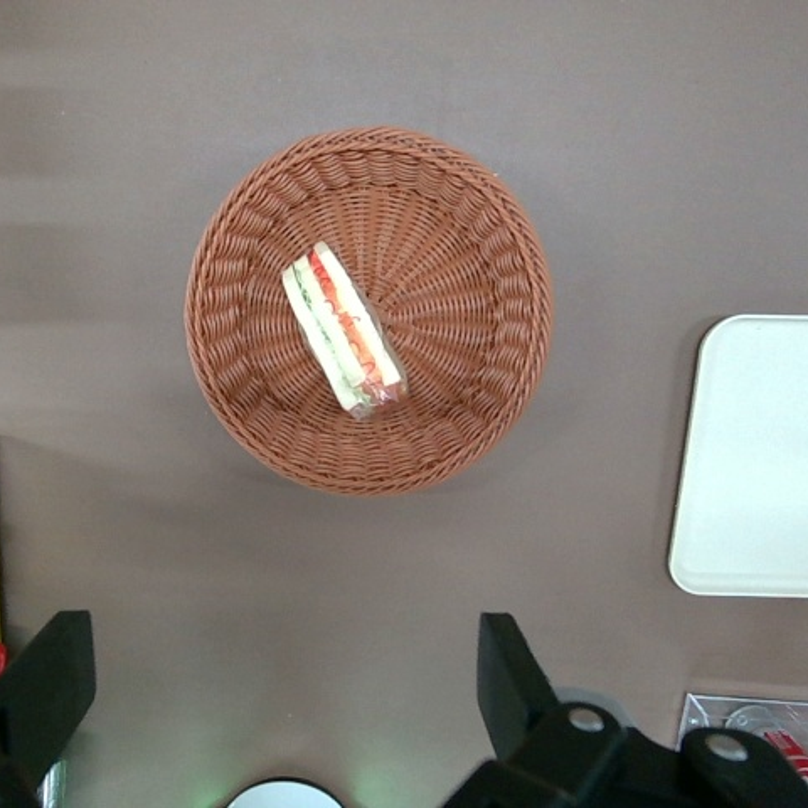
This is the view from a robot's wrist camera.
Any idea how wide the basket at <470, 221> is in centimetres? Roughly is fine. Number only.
29
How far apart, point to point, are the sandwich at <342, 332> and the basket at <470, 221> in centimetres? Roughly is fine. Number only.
15
